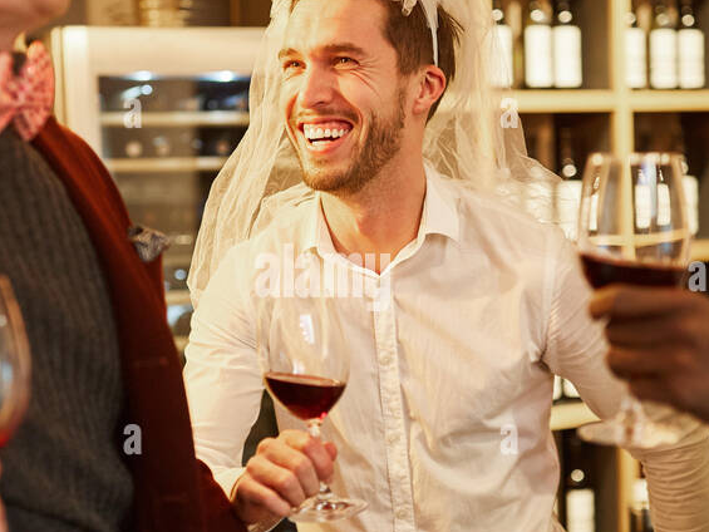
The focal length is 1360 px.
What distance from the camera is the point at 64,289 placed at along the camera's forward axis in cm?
122

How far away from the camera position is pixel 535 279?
6.55 ft

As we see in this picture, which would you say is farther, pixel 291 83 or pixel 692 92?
pixel 692 92

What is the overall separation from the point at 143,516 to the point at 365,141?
35.8 inches

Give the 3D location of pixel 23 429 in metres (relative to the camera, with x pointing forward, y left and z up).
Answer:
(1.14, 0.28, -0.14)

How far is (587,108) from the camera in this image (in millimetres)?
3968

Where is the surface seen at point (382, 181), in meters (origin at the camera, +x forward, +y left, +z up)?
(2.07, -0.04, 0.13)

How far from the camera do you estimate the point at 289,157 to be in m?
2.38

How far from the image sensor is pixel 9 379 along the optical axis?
0.92m

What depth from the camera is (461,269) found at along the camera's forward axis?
2.03 metres

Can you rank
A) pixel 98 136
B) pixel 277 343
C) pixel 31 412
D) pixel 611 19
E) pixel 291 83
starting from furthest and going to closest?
pixel 611 19
pixel 98 136
pixel 291 83
pixel 277 343
pixel 31 412

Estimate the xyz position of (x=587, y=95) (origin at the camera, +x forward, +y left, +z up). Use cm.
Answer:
(396, -67, 49)

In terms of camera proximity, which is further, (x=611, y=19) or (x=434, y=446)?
(x=611, y=19)

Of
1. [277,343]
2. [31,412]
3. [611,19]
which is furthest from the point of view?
[611,19]

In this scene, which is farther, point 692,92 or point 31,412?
point 692,92

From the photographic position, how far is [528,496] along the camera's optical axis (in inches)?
77.6

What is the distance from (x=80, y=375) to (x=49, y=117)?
10.7 inches

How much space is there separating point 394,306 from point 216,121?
1563 millimetres

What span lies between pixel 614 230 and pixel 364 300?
0.89m

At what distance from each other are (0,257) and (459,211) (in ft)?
3.40

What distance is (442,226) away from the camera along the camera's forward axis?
203cm

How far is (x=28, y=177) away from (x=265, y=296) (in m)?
0.81

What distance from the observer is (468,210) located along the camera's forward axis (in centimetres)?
210
